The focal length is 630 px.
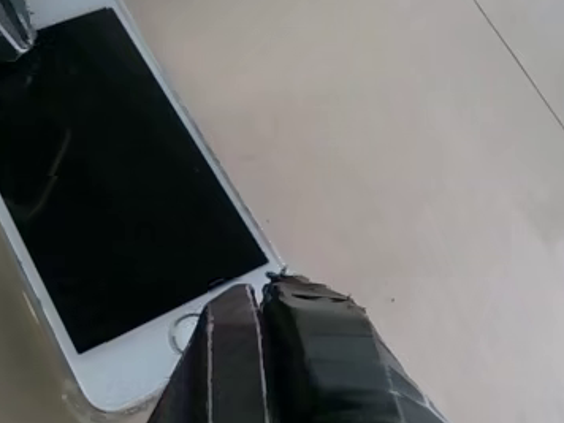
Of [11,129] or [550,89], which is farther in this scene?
[550,89]

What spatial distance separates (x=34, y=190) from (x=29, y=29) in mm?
43

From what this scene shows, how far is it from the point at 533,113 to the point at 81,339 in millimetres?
162

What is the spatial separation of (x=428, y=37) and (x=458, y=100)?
0.03 m

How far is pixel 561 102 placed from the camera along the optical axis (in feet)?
0.74

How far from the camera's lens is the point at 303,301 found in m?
0.08

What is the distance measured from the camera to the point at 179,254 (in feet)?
0.50

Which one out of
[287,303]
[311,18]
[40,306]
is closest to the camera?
[287,303]

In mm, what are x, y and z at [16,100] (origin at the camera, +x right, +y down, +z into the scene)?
(-69, -29, 157)

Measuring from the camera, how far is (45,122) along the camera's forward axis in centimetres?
15.7

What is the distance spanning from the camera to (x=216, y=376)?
0.07m

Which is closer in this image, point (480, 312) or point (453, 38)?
point (480, 312)

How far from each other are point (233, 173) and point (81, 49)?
54 millimetres

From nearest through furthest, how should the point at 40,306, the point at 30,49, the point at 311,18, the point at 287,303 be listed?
the point at 287,303 → the point at 40,306 → the point at 30,49 → the point at 311,18

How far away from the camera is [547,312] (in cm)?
18.8

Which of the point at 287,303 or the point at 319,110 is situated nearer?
the point at 287,303

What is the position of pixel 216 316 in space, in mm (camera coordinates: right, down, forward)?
(-9, 14, 82)

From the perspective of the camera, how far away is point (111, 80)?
168 millimetres

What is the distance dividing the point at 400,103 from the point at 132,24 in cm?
8.5

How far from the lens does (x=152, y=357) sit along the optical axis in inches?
5.48

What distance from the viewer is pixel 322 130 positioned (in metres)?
0.19

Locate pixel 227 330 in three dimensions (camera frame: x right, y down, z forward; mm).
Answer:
(-7, 15, 77)
